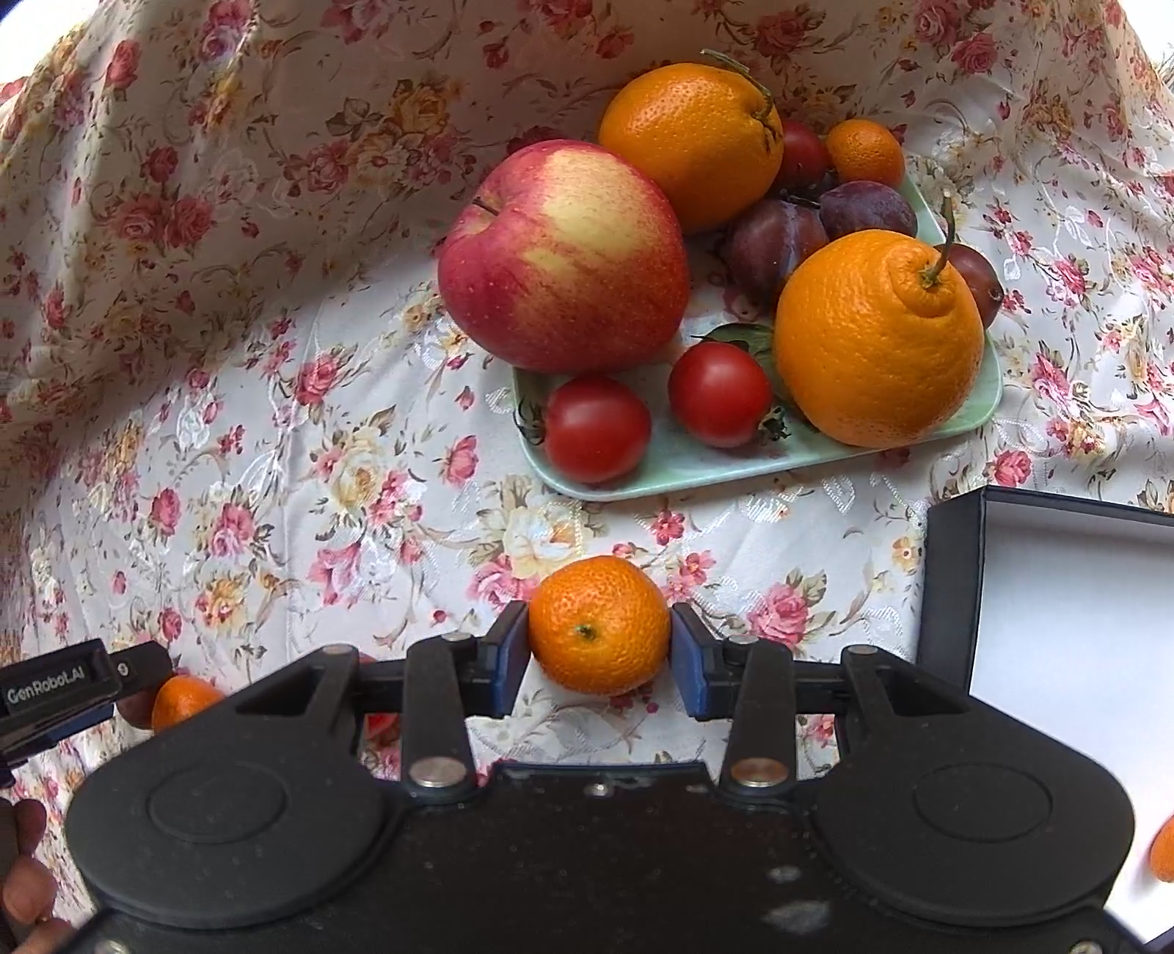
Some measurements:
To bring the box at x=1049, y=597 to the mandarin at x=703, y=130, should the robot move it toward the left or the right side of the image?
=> left
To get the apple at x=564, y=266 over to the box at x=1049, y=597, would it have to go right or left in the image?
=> right
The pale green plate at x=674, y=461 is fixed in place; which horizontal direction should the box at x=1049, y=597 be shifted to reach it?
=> left
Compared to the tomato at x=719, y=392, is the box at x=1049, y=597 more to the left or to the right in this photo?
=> right
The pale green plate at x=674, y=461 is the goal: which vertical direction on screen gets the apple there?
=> down
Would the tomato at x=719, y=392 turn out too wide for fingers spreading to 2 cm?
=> yes
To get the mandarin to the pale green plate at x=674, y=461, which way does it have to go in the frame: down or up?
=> down
